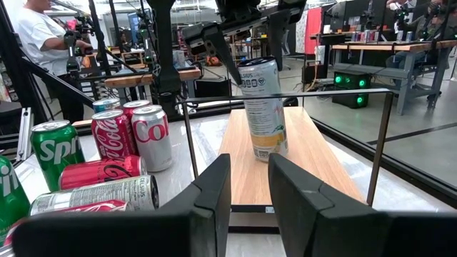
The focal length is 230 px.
Still short of the silver-topped can at (x=105, y=104) after the jaws advance 0.8 m straight ahead?
no
Tell me the sideways distance I'd have to cover to line up with the silver-topped can at (x=105, y=104). I need it in m. No need to be exact.
Roughly 0.25 m to the left.
Is the gap between the fingertips and the lid at (x=50, y=126) smaller than 0.3 m?
no
How far into the scene is the slim can at (x=56, y=145), counting from the camera? I need it in m. No need to be exact.
It's about 0.38 m away.
Horizontal alignment with the slim can at (x=56, y=145) requires moving which way, left or right?
Going by the photo, left.
Operator check: the long pale plank at (x=311, y=154) left or right of TCP?
The long pale plank at (x=311, y=154)? right.
